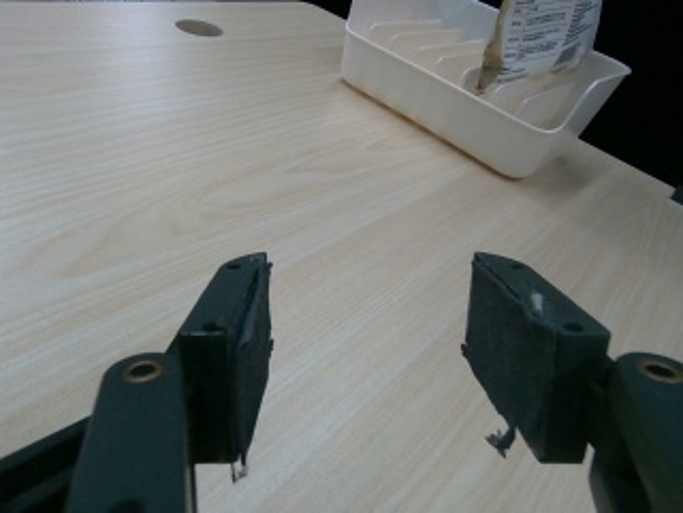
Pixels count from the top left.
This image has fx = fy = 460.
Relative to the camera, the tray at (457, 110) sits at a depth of 15.4 in.
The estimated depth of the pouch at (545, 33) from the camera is 14.9 in.
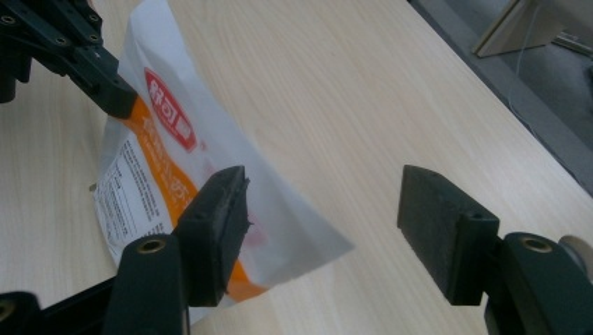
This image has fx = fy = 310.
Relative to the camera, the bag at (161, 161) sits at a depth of 6.8 in.
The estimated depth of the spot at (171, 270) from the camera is 2.3 in.
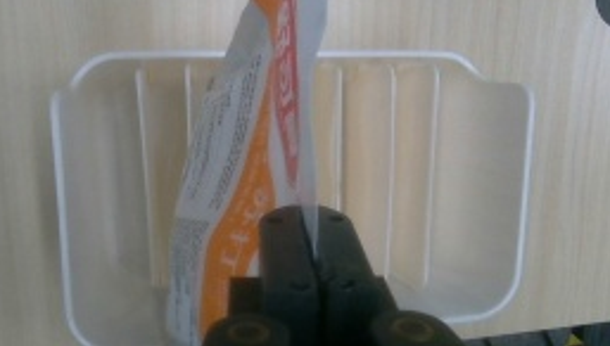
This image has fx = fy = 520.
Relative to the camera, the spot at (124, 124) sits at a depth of 12.1 in.
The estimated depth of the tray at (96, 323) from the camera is 9.7 in.
